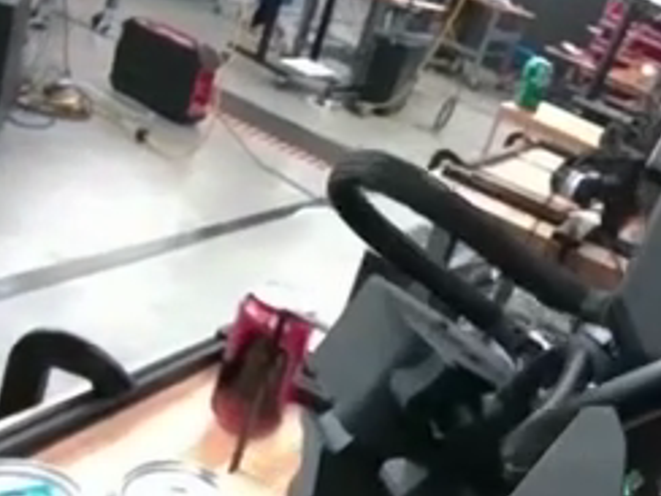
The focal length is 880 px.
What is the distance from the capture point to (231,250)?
134.97 inches

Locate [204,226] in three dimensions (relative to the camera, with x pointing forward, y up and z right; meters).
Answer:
(3.581, 0.078, -0.459)

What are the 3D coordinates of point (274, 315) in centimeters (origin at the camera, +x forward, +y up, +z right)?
(74.9, -5.6, -4.2)

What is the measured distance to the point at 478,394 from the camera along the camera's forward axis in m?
0.222

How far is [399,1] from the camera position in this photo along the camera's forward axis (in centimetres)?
543.3

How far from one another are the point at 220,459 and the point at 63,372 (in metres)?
0.148

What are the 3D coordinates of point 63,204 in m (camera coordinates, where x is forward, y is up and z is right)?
(3.394, 0.145, -0.904)

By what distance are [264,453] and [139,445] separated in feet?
0.327

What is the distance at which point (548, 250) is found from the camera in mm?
1708

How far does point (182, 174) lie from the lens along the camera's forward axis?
4.027m

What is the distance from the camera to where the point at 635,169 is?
5.667 ft

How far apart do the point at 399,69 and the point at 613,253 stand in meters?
3.993

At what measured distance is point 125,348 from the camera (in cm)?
257.1

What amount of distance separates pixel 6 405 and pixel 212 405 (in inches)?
6.26

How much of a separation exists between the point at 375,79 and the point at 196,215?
7.607 feet

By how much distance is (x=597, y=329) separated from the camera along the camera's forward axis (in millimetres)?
200

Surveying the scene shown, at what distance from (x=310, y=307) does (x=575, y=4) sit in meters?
4.746

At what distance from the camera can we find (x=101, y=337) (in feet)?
8.531
